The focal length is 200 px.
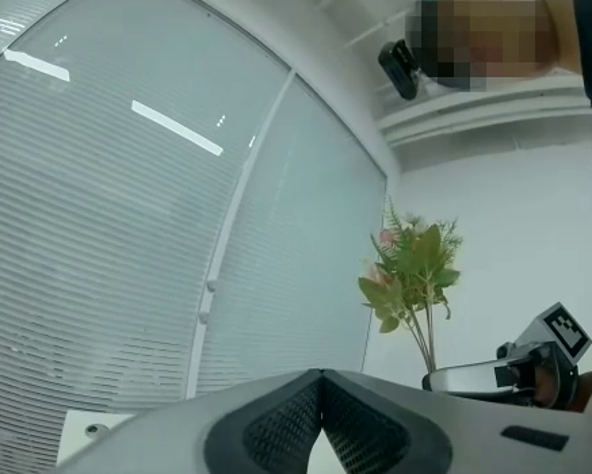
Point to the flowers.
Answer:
(413, 274)

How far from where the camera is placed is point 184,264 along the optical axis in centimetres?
63.4

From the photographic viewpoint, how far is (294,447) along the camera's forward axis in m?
0.062

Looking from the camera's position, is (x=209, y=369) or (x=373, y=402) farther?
(x=209, y=369)

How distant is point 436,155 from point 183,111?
1959mm

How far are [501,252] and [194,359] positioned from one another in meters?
1.737

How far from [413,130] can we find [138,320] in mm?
2112

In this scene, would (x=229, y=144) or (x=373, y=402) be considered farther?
(x=229, y=144)

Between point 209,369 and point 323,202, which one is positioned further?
point 323,202

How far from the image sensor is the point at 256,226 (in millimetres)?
824

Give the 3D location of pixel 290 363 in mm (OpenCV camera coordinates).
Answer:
(-35, 573, 820)

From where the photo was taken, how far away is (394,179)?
172.3 cm

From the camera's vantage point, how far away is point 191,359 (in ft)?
1.876

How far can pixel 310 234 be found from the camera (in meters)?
1.008

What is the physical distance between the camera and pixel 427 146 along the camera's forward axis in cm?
172.3

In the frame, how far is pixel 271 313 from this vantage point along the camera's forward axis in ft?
2.646

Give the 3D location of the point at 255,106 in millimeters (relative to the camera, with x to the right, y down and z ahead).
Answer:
(-194, -605, 888)

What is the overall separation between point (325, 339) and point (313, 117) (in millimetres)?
1252
